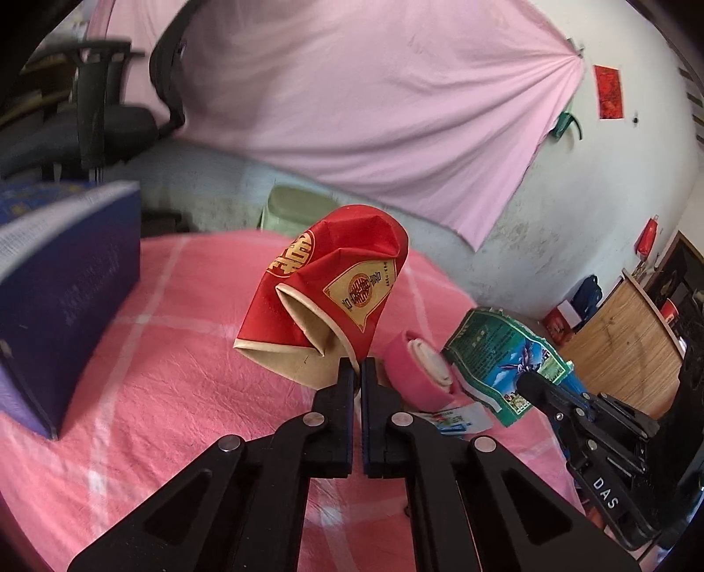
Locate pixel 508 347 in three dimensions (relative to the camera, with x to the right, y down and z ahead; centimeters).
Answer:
(10.2, 3.3, 15.4)

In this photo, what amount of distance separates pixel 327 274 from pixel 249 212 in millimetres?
984

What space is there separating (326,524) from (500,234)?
1.396m

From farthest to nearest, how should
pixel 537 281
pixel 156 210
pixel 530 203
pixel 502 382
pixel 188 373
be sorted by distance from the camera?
pixel 537 281 → pixel 530 203 → pixel 156 210 → pixel 502 382 → pixel 188 373

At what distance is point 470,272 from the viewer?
52.85 inches

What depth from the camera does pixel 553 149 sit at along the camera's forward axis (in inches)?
34.09

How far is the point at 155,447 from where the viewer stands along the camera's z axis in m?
0.079

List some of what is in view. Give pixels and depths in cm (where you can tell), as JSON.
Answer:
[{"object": "wrapper", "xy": [505, 357], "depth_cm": 15.6}, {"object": "dark blue box", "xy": [66, 286]}, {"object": "crushed red paper cup", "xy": [325, 290], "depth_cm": 11.2}, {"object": "pink checked cloth", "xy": [154, 396], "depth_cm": 9.5}]

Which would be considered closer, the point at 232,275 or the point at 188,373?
the point at 188,373

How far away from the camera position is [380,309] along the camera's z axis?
0.132 metres

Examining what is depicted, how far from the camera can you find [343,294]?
11.7 centimetres

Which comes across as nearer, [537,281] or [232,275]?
[232,275]

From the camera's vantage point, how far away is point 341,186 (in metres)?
0.912

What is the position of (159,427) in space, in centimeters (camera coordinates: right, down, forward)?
(-8.6, 5.8, 8.7)

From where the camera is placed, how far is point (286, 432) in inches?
2.80

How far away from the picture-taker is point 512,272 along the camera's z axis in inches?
54.66

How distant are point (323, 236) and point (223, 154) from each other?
0.920 metres

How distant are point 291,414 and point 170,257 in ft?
0.503
